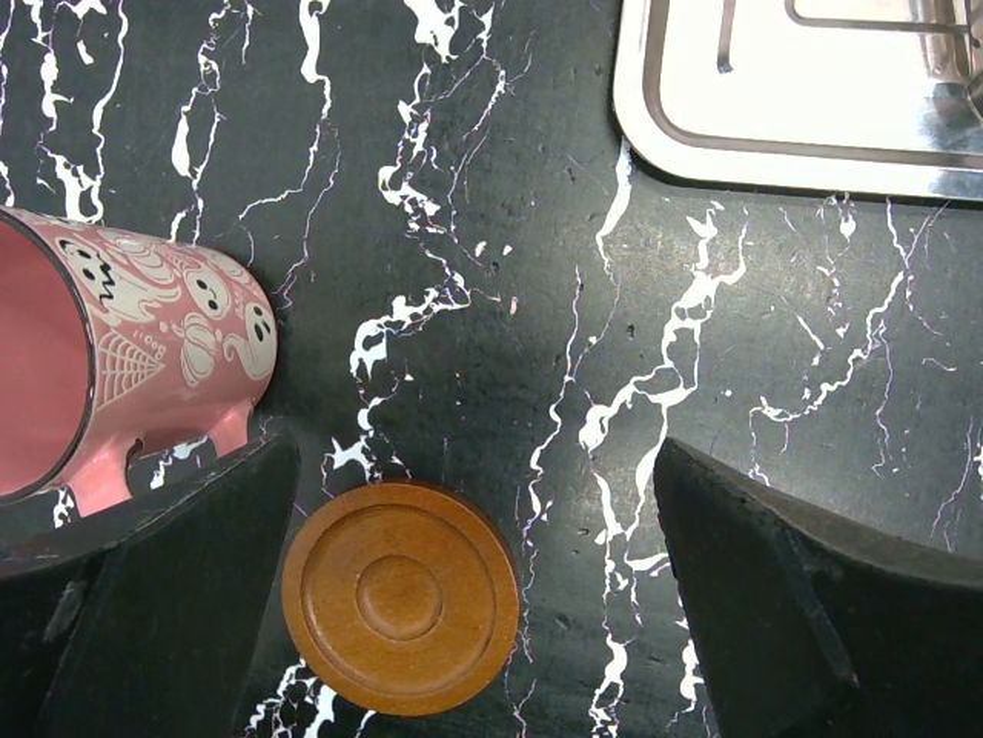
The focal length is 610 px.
Should the end effector go left or right so it's aligned with the ghost-patterned pink cup?

Left.

Is the tool tip left of the brown saucer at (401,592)?

Nope.

Project the fingertip-to-ghost-patterned pink cup vector onto the approach axis: how long is it?

3.9cm.

Along the approach direction, how far is the brown saucer past the fingertips?

1.8cm.

